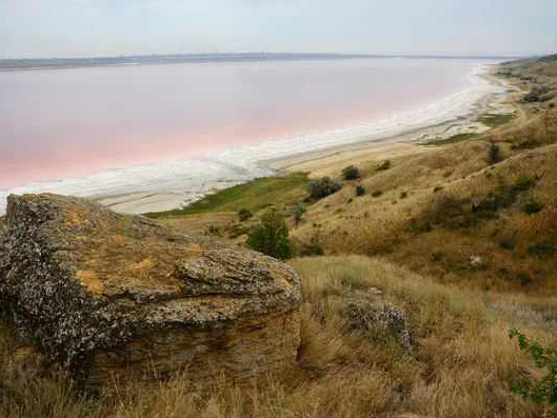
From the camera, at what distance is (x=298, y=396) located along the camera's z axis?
12.5ft

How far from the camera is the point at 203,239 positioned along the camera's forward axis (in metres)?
6.02

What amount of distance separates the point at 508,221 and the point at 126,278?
1954cm

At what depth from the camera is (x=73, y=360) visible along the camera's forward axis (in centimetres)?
363

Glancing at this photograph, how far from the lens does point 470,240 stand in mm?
19078

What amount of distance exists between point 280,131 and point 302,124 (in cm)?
731

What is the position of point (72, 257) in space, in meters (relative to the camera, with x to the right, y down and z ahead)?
(-2.23, 0.52, 4.33)

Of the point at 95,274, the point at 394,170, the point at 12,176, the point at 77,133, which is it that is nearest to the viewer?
the point at 95,274

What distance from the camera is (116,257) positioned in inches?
184

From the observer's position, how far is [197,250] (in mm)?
5361

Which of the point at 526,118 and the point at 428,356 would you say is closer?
the point at 428,356

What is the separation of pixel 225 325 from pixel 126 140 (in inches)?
2654

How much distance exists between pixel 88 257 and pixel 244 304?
1842mm

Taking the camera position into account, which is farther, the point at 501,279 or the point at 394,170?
the point at 394,170

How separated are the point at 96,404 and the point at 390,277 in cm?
911

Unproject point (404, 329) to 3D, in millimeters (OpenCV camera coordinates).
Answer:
(1896, 1802, 6088)

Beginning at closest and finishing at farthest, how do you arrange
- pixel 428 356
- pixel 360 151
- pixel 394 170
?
pixel 428 356 < pixel 394 170 < pixel 360 151

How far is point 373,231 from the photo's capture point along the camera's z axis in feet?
76.3

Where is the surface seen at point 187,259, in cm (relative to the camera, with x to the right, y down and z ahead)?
(-106, 59, 469)

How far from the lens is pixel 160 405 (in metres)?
3.37

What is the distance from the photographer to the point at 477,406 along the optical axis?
407 cm

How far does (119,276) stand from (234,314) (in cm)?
127

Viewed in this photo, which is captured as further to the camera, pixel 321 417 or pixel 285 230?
pixel 285 230
